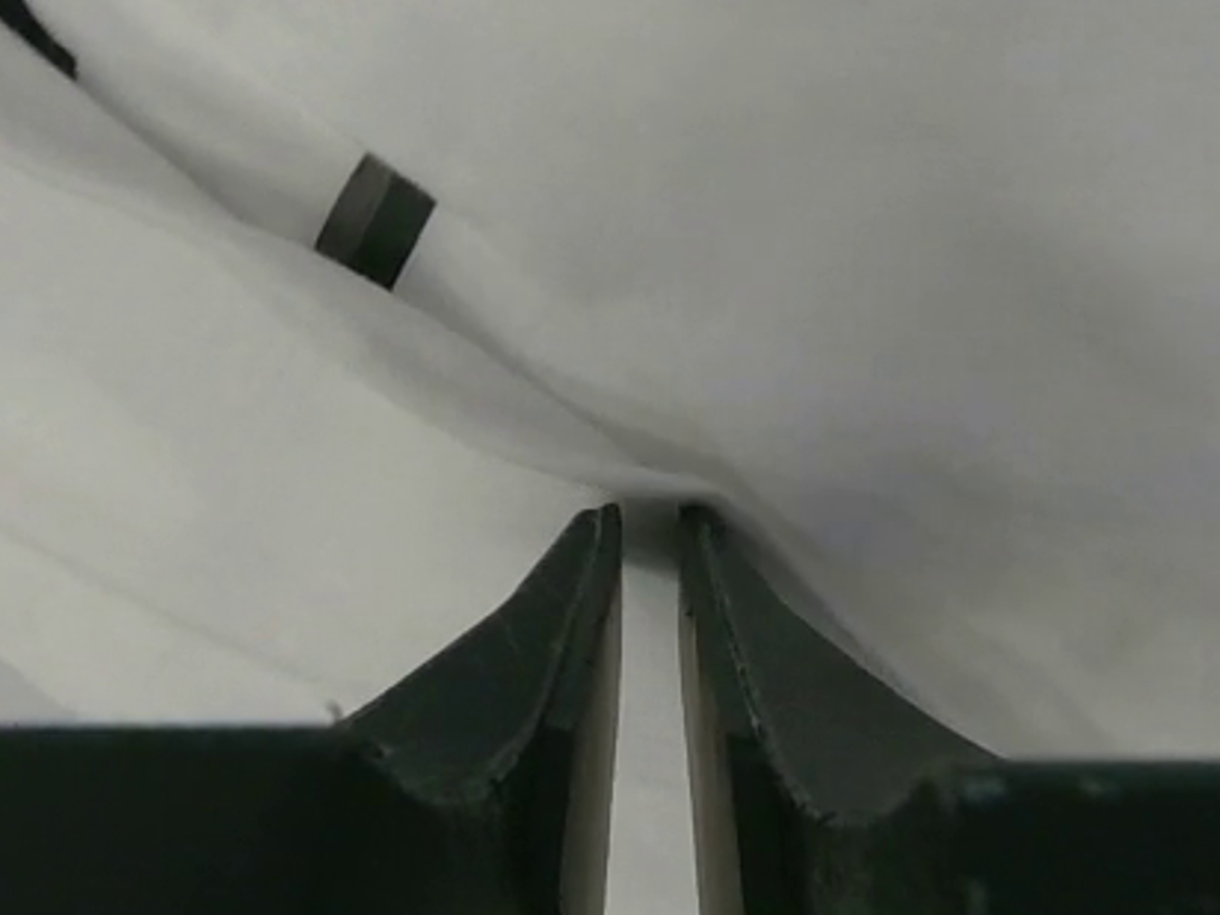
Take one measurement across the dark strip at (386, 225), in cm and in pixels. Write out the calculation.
Actual span ≈ 1.1 cm
Opposite edges: (339, 202), (416, 240)
Span in the image = √((416 − 339)² + (240 − 202)²) = 86 px
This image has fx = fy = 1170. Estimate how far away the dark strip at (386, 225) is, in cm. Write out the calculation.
Depth = focal length × actual span / span in the image = 1170 × 1.1 / 86 = 15.0 cm
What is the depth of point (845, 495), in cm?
14.0
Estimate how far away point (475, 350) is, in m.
0.147
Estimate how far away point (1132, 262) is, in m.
0.118
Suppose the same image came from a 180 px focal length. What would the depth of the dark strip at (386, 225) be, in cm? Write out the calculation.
Depth = focal length × actual span / span in the image = 180 × 1.1 / 86 = 2.3 cm
